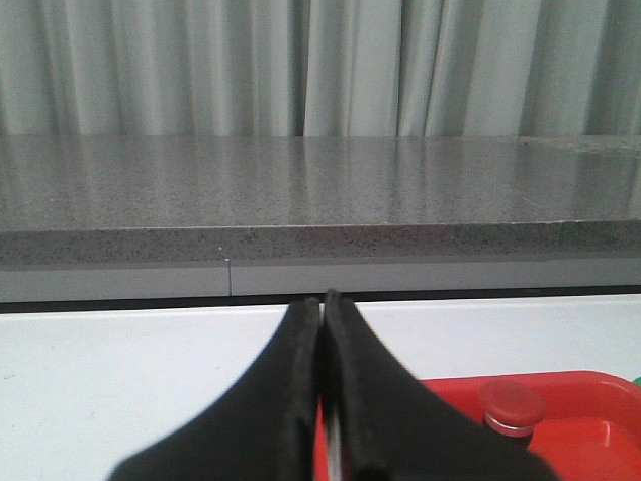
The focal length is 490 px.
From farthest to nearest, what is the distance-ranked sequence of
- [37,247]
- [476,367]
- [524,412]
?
[37,247], [476,367], [524,412]

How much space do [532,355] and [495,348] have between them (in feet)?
0.108

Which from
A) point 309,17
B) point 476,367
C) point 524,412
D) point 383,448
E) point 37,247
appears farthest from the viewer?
point 309,17

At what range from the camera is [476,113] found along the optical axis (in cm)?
104.1

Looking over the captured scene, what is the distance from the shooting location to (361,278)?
58.3 cm

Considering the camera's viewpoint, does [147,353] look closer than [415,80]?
Yes

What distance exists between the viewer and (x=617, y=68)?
1.036 m

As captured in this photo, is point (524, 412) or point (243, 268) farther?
point (243, 268)

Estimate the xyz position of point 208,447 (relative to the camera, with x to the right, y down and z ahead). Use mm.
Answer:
(-14, 26, 64)

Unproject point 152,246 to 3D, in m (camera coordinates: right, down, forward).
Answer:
(-0.183, 0.006, 0.541)

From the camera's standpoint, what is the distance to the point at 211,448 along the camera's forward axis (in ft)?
0.209

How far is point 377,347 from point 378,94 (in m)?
0.980

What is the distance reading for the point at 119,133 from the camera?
1.065 m

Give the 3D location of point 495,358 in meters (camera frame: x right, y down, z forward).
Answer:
(0.167, 0.112, 0.481)

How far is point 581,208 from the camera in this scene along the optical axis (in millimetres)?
599

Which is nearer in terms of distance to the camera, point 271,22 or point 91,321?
point 91,321

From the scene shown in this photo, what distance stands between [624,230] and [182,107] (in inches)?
33.28

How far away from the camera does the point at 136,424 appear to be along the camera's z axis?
39.8 cm

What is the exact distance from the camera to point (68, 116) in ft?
3.458

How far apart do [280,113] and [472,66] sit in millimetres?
409

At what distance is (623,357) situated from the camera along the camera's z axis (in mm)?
479

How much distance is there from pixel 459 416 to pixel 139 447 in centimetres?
36.4

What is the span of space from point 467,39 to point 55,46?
2.748ft
